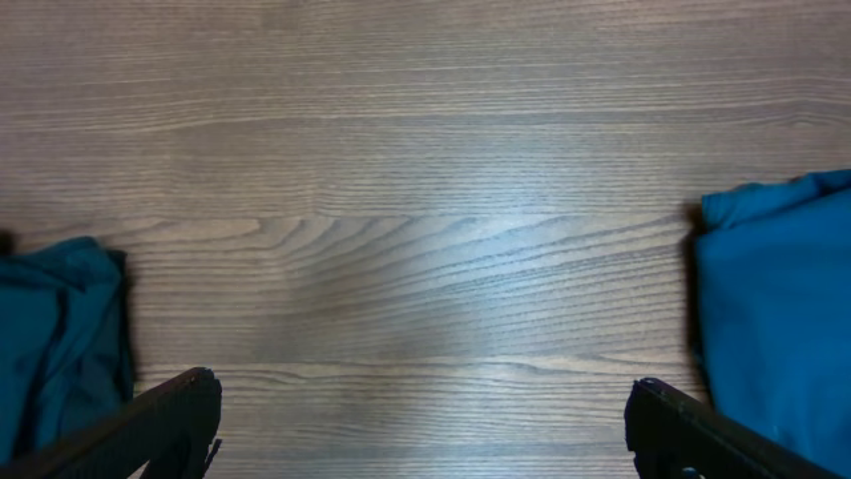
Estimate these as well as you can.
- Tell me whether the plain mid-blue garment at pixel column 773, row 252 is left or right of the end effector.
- Right.
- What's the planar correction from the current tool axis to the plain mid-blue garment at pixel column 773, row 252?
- 28.2 cm to the right / 9.0 cm down.
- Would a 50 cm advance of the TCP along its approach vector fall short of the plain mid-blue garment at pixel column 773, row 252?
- No.
